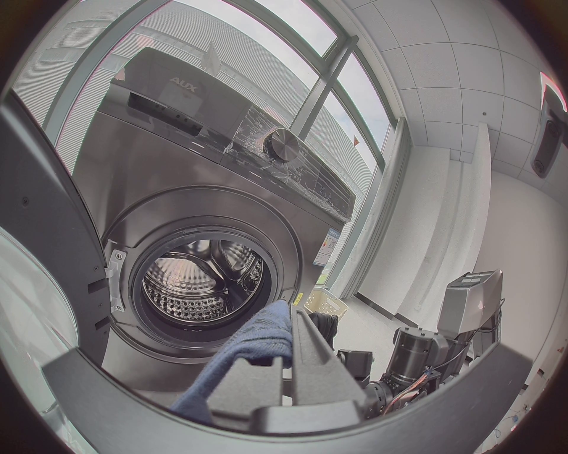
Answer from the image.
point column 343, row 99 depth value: 1087 mm
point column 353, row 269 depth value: 1668 mm
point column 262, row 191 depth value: 266 mm
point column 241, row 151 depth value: 218 mm
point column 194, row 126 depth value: 172 mm
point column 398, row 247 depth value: 1780 mm
